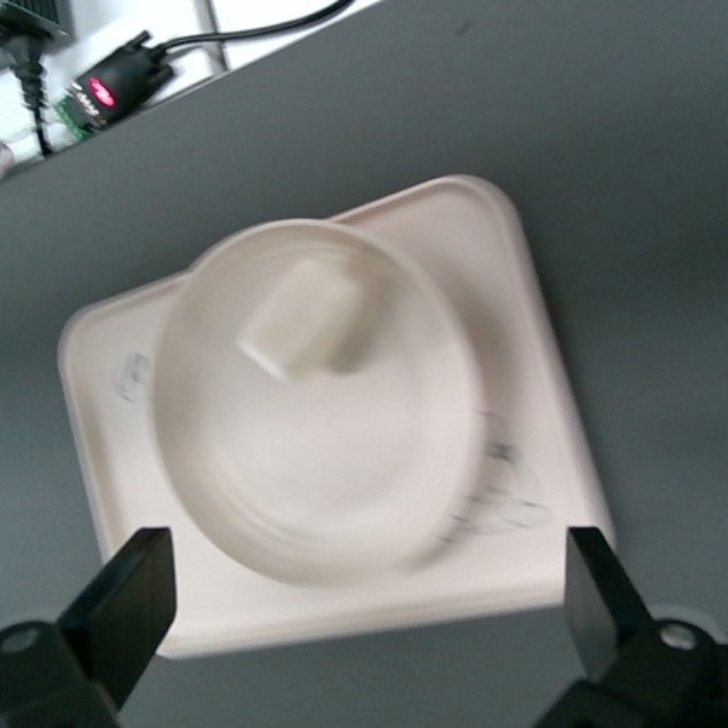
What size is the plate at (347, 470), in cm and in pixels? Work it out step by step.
Actual size ≈ 20.6 cm
Edges: (317, 222), (317, 581)
Apparent size = 581 - 222 = 359 px
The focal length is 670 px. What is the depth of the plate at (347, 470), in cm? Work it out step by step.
Distance = focal length × actual size / apparent size = 670 × 20.6 / 359 = 38.4 cm
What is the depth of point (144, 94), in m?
0.43
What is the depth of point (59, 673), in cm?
9.5
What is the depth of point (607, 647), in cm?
11.6
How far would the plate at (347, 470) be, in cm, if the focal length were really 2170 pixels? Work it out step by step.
Distance = focal length × actual size / apparent size = 2170 × 20.6 / 359 = 124.5 cm
